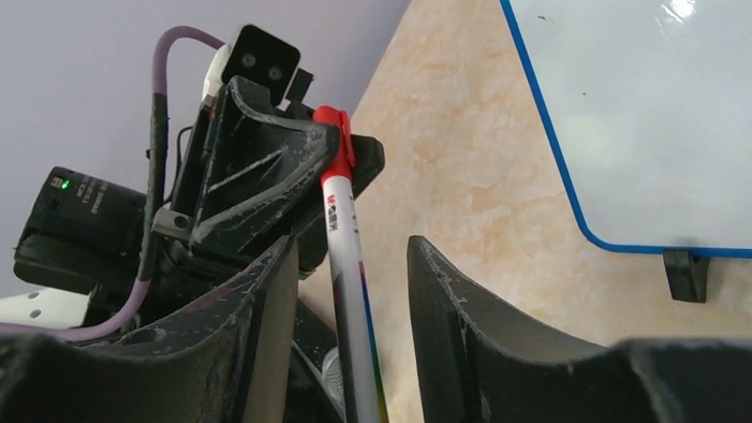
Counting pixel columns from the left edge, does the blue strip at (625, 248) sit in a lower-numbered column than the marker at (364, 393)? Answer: no
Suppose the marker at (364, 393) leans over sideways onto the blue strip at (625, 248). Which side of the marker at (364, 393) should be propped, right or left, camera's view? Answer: right
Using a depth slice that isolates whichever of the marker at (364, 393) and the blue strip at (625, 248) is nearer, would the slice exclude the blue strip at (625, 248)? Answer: yes
